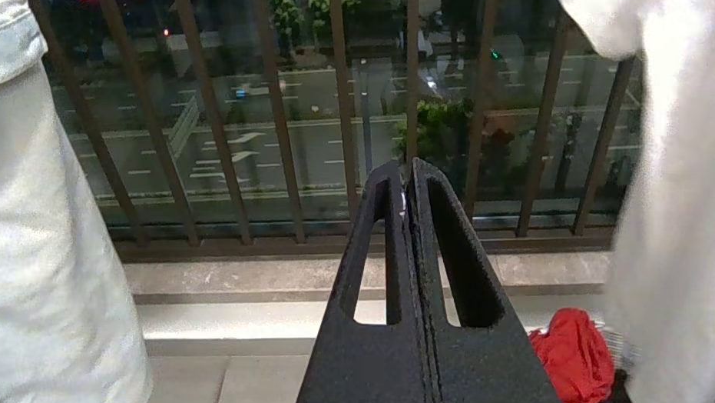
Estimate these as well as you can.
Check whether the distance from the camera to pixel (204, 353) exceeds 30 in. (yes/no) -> yes
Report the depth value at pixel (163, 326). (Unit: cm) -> 121.3 cm
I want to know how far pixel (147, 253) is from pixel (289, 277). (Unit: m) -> 0.343 m
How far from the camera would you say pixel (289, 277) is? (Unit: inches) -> 44.6 in
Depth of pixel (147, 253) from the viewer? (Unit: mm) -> 1171 mm
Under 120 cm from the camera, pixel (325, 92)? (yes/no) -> yes
